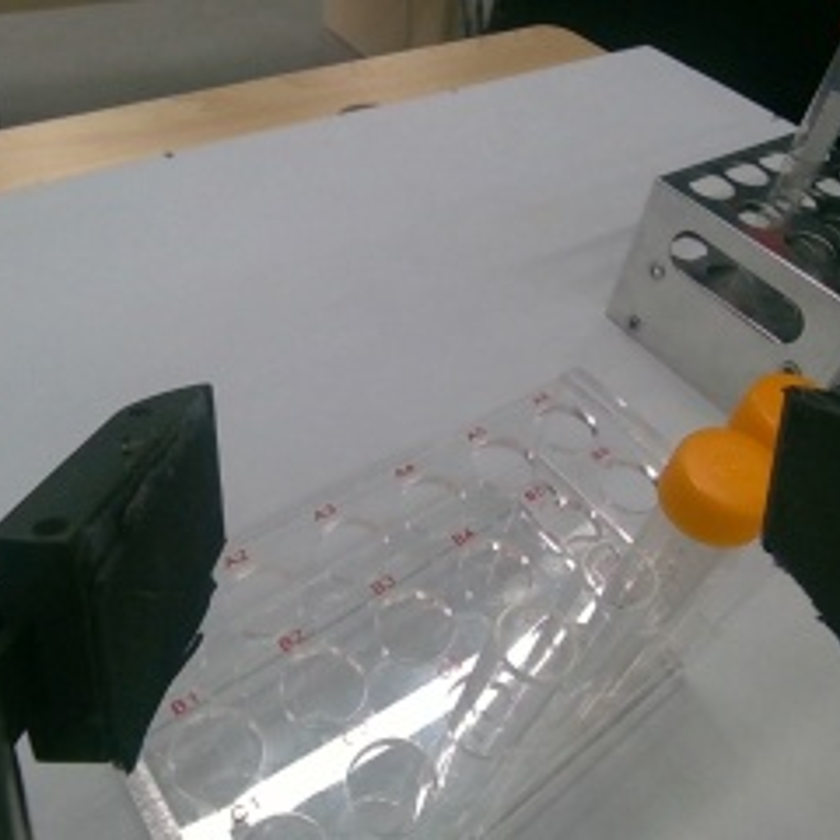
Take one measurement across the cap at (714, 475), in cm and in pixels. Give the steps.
Actual size ~ 2.2 cm
Endpoints: (714, 428), (714, 544)
Size in pixels = 544 - 428 = 116 px
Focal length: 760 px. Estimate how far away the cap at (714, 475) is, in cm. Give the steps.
Depth = focal length * actual size / size in pixels = 760 * 2.2 / 116 = 14.4 cm
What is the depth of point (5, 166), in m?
0.427
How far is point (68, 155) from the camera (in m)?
0.440
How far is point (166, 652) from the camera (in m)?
0.079
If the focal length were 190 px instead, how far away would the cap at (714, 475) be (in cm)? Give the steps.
Depth = focal length * actual size / size in pixels = 190 * 2.2 / 116 = 3.6 cm
